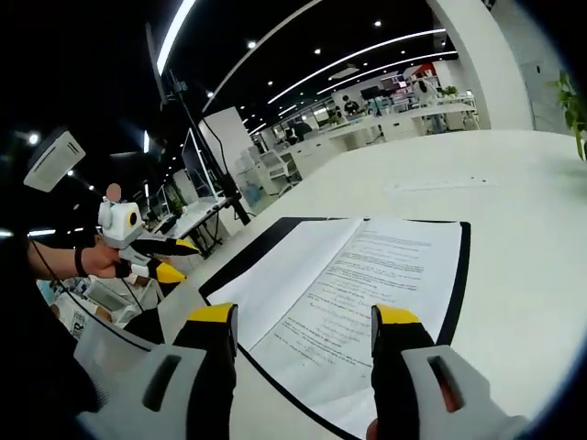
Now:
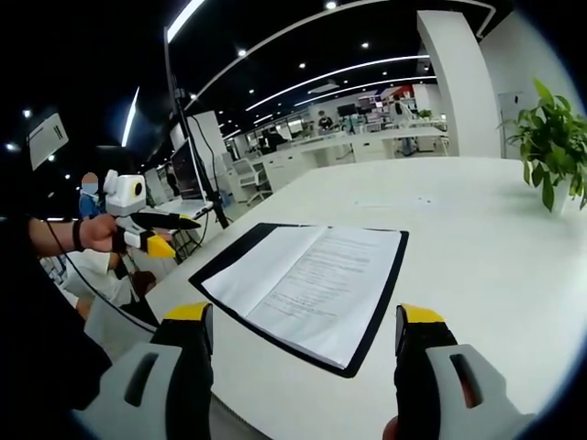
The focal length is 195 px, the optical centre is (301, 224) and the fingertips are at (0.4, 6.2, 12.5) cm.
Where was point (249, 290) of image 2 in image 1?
[261, 309]
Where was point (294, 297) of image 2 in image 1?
[315, 328]
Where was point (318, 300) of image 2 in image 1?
[349, 336]
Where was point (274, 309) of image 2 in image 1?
[286, 345]
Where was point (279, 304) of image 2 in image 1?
[293, 338]
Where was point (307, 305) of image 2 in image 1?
[332, 344]
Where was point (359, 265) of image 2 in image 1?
[410, 278]
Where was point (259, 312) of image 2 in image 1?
[265, 347]
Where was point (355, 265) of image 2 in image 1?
[403, 278]
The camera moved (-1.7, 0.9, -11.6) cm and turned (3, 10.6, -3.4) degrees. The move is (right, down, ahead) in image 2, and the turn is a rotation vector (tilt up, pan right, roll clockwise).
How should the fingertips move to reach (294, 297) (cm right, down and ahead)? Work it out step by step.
Same point in image 1: (315, 328)
Lens distortion: too large to triangulate
Estimated depth: about 30.9 cm
Right of the camera: about -1.0 cm
Down from the camera: about 12.2 cm
Offset = (right, down, depth) - fingertips = (-1.0, 12.2, 30.9) - (0.4, 6.2, 12.5) = (-1.4, 6.0, 18.4) cm
Would the fingertips close on that exact spot? no
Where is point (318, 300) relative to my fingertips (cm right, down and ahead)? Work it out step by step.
Same point in image 1: (349, 336)
Lens distortion: too large to triangulate
Estimated depth: about 28.9 cm
Right of the camera: about 2.8 cm
Down from the camera: about 12.0 cm
Offset = (right, down, depth) - fingertips = (2.8, 12.0, 28.9) - (0.4, 6.2, 12.5) = (2.4, 5.8, 16.4) cm
Would the fingertips close on that exact spot? no
